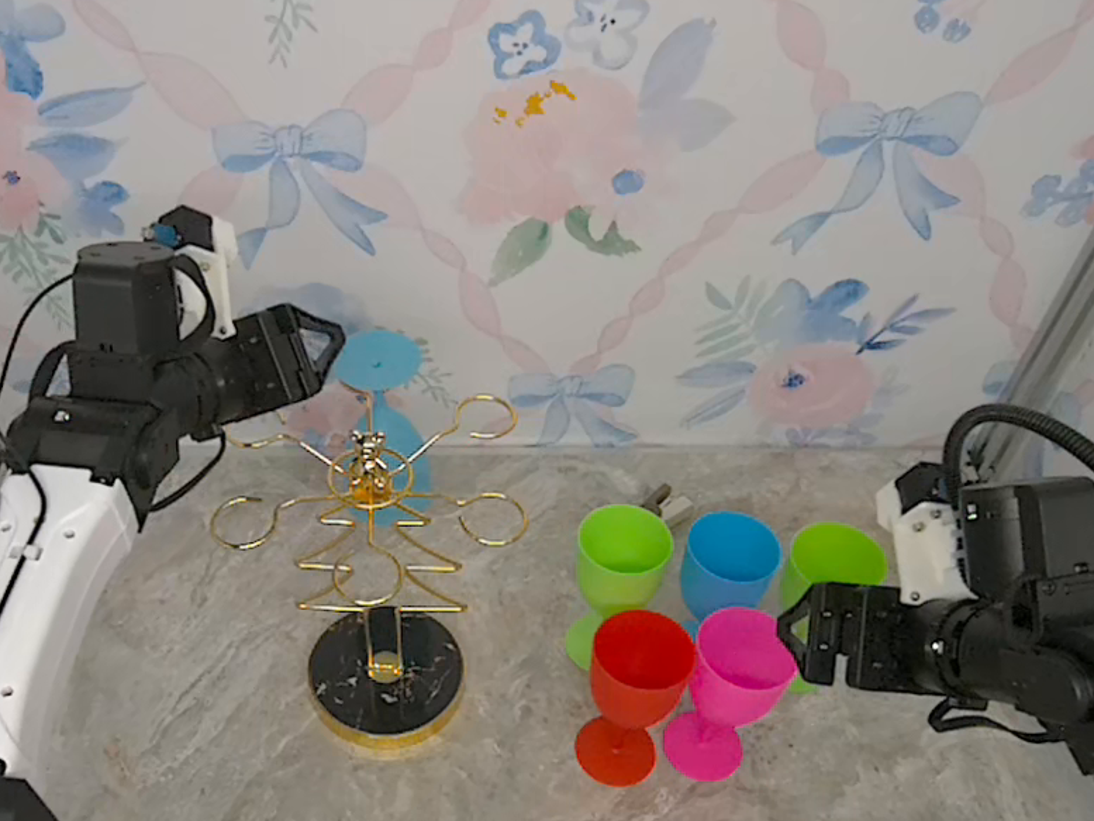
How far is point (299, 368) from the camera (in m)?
0.726
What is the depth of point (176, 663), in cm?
105.2
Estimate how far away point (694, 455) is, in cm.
124.4
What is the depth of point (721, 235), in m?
1.056
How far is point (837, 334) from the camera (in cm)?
114.7
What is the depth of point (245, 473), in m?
1.215
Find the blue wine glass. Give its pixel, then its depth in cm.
(728, 559), 93.0 cm
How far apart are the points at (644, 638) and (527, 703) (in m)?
0.190
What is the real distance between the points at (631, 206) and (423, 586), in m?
0.436
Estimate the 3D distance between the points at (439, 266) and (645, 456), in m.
0.343
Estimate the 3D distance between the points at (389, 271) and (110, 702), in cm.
51.6
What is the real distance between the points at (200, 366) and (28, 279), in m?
0.503
